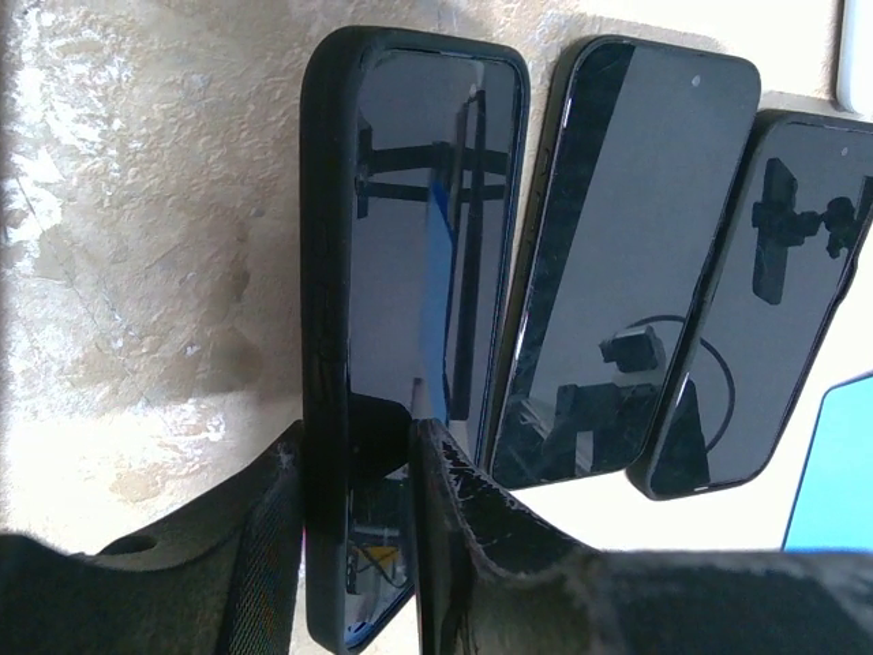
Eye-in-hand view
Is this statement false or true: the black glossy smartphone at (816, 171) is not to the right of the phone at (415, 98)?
false
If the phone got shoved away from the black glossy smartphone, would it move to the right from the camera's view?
no
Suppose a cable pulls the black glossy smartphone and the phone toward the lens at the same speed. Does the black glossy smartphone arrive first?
no
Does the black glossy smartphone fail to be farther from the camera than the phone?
no
